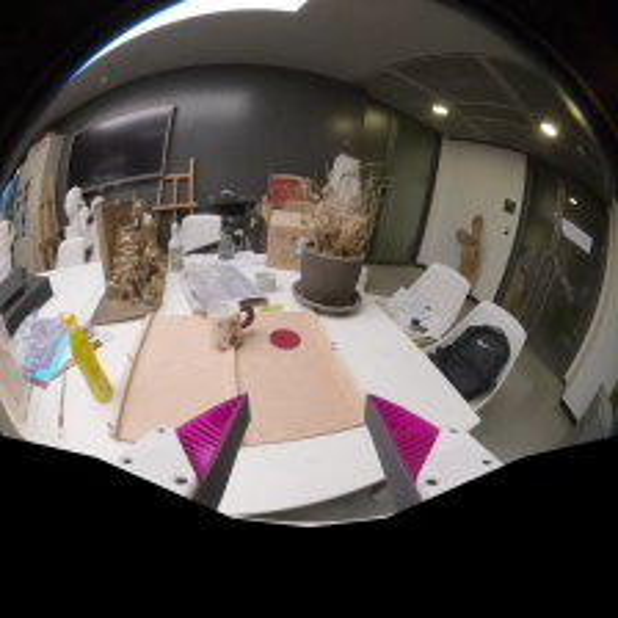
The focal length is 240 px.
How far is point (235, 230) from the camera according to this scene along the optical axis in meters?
2.166

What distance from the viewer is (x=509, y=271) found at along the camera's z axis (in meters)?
2.521

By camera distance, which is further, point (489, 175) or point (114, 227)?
point (489, 175)

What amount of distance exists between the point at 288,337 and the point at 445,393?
49.0cm

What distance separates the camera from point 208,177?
2.174 meters

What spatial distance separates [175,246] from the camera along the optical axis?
921 millimetres

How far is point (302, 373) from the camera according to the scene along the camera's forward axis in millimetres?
587

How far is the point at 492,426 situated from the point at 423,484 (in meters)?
1.979

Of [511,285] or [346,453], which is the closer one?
[346,453]

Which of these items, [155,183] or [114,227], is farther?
[155,183]

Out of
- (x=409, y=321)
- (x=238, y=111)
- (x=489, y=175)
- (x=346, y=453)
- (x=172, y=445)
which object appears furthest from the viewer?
(x=489, y=175)

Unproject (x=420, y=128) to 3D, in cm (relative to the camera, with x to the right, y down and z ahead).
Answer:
(179.6, -290.2, 272.5)

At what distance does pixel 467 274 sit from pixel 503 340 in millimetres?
2579

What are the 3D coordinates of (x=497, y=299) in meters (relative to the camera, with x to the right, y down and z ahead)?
(2.799, -0.132, 2.757)

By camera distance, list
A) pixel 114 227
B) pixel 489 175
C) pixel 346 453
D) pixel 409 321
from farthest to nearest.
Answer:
pixel 489 175
pixel 409 321
pixel 114 227
pixel 346 453

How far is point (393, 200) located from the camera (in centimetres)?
328.9

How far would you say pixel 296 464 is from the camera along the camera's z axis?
378 mm

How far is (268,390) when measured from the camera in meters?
0.526

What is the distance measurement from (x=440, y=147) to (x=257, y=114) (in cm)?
311.3

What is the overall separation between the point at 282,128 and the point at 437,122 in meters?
2.423

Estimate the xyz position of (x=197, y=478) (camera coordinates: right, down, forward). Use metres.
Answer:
(-0.043, 0.065, 0.066)

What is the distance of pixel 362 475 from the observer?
1.200ft

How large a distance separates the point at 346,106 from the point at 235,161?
1.566 m
